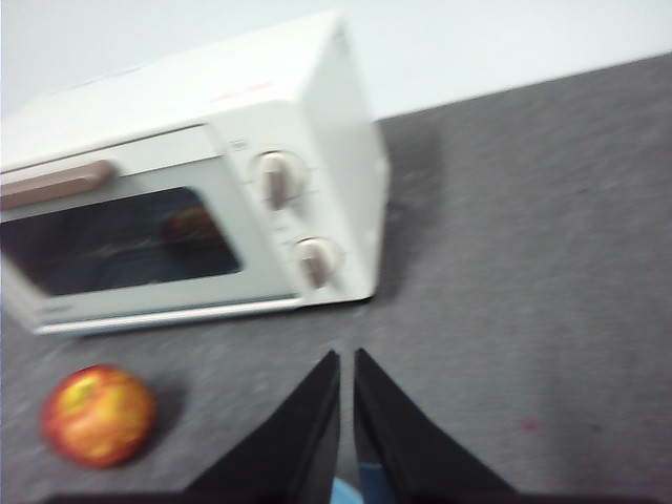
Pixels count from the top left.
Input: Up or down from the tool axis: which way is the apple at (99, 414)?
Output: down
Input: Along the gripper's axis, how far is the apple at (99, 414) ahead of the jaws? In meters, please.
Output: about 0.168m
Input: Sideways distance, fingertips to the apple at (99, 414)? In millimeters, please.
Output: 174mm left
